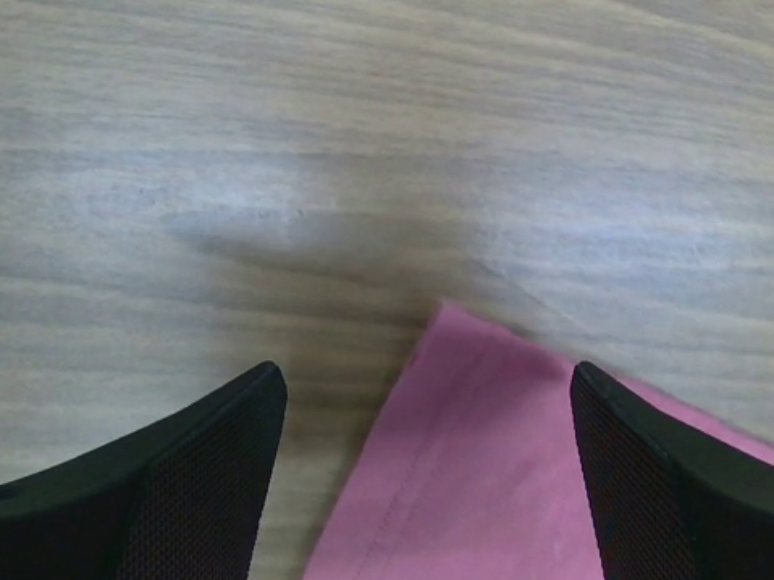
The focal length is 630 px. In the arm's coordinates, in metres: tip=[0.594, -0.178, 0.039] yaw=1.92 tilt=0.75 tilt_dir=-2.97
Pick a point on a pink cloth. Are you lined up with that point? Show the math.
Pink cloth: at (454, 566)
Where the gripper would land if lowered vertically: (416, 364)
Offset right in the image ≈ 0.010 m
Offset up in the image ≈ -0.059 m
Image right, in the arm's axes = (cos(yaw), sin(yaw)) = (cos(1.92), sin(1.92)) = (-0.342, 0.940)
Image up, in the arm's axes = (-sin(yaw), cos(yaw)) = (-0.940, -0.342)
Move = offset right · image right + offset up · image up = 0.010 · (-0.342, 0.940) + (-0.059) · (-0.940, -0.342) = (0.052, 0.030) m
New position = tip + move = (0.594, -0.178) + (0.052, 0.030) = (0.646, -0.148) m
Distance to move = √(0.052² + 0.030²) = 0.060 m
Lined up (within 0.02 m)? 0.060 ≥ 0.02, so no
